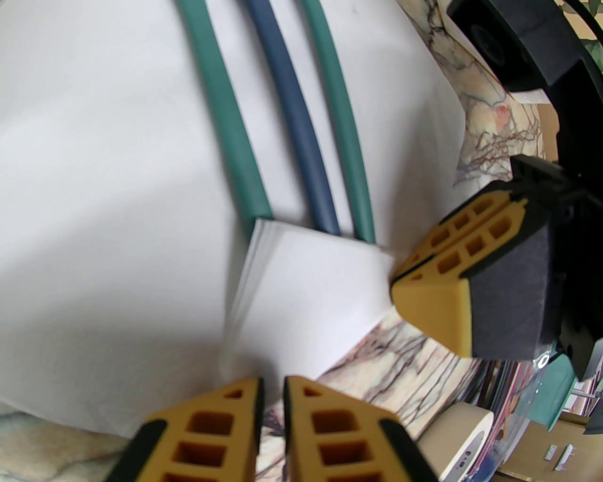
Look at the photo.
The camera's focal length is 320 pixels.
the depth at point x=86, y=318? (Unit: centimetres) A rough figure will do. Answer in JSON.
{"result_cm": 6}
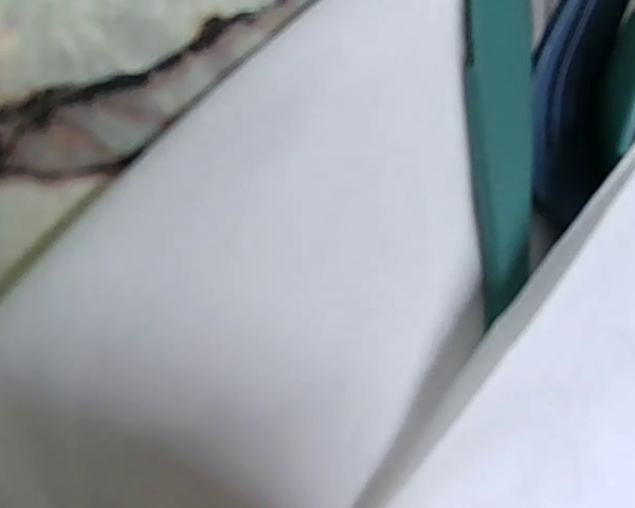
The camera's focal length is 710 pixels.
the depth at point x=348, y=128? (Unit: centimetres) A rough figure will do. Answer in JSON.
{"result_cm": 9}
